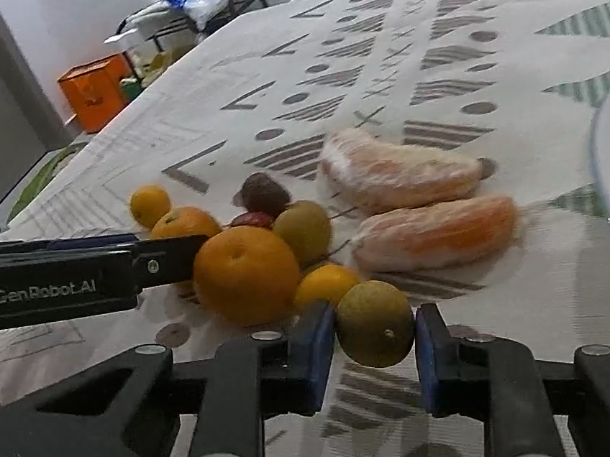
The orange at 245,276 is roughly 0.043 m across.
Of the orange at 245,276 and the small brown round fruit at 261,195, the one in front from the camera's view is the orange.
Going straight from the small brown round fruit at 261,195 to the orange at 245,276 covers 0.063 m.
